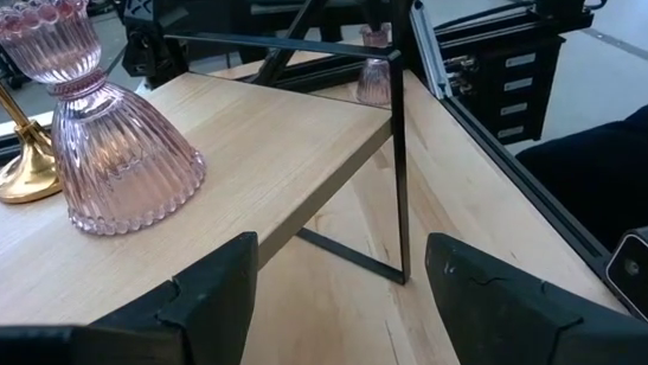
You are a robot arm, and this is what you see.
Going straight from the surface at (x=206, y=18) to the surface at (x=230, y=113) covers 67.8 centimeters.
Measured in 3D, the distance from the surface at (x=370, y=326) to the surface at (x=550, y=218) is 17.3 centimeters.
Comparing how far the surface at (x=286, y=139) and the surface at (x=572, y=257) are from the camera, the farther is the surface at (x=572, y=257).
From the lens, the surface at (x=370, y=326) is about 26.9 centimeters away.
